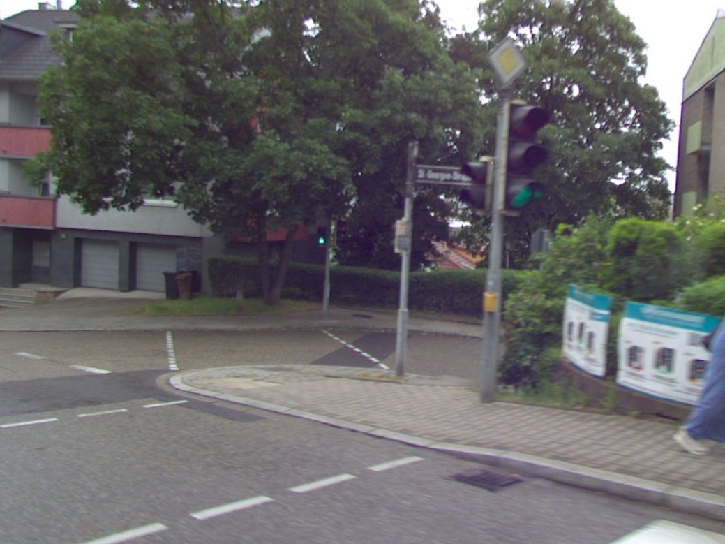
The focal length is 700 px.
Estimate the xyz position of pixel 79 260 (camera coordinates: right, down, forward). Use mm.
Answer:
(-11267, -498, 29947)

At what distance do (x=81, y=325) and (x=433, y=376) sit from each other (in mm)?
12766

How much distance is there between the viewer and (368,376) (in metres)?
13.7

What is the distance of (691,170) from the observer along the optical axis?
29.2 metres

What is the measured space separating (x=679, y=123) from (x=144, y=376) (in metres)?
28.9

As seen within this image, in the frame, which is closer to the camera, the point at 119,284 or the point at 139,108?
the point at 139,108

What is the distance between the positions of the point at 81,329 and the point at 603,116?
89.5ft

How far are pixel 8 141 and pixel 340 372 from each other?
22189 millimetres

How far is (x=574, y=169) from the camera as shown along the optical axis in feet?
93.4

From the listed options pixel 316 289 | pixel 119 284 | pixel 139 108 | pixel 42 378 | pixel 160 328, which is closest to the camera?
pixel 42 378

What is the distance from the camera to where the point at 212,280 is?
26782mm

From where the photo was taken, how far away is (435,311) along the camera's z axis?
2333 cm

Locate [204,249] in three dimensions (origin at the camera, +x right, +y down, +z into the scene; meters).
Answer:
(-5.90, -0.83, 27.57)

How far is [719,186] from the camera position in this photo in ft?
80.2

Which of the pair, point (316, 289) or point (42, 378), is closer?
point (42, 378)

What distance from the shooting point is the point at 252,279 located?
1020 inches

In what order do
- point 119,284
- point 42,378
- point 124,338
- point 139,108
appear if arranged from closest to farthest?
1. point 42,378
2. point 139,108
3. point 124,338
4. point 119,284

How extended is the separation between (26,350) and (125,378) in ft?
23.0

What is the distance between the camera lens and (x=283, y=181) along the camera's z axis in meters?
18.4

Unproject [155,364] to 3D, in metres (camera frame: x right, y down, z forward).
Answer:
(-3.87, 1.70, 13.96)

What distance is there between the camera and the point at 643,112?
2963cm

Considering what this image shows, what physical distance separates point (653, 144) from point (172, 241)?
20566 mm

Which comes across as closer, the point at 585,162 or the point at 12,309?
the point at 585,162
